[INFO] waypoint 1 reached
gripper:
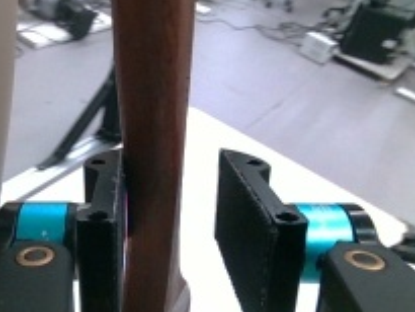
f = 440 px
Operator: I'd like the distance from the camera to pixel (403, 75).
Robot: roughly 343 centimetres
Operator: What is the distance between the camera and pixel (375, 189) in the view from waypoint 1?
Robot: roughly 209 centimetres
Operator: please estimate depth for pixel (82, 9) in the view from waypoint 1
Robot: roughly 234 centimetres
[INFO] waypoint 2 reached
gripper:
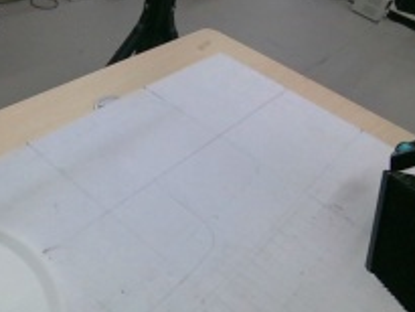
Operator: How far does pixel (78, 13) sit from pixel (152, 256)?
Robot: roughly 199 centimetres
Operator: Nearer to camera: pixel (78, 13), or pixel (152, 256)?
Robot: pixel (152, 256)
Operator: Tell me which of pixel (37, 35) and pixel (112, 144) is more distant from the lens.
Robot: pixel (37, 35)
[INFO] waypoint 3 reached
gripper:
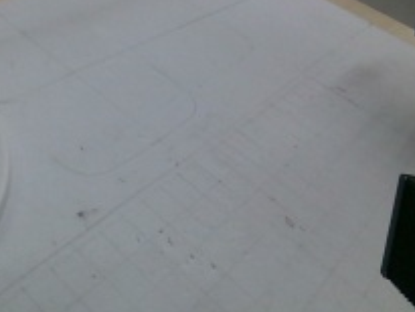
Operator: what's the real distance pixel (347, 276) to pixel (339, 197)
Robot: roughly 7 centimetres
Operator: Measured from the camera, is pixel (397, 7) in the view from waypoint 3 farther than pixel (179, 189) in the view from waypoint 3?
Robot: yes
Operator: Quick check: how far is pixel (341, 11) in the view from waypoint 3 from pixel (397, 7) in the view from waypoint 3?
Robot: roughly 214 centimetres
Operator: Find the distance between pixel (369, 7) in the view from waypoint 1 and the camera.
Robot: roughly 308 centimetres
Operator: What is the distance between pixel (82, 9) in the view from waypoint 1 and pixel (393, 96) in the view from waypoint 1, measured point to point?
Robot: roughly 205 centimetres
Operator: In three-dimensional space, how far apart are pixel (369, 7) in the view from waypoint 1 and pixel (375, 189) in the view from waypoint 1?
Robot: roughly 152 centimetres
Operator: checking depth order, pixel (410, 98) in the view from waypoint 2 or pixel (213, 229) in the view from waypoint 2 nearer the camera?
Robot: pixel (213, 229) in the view from waypoint 2
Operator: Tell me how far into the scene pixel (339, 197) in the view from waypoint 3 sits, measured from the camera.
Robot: roughly 36 centimetres
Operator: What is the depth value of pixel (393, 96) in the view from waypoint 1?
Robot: roughly 309 centimetres
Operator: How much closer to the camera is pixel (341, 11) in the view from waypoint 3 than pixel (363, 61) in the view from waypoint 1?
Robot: 263 centimetres
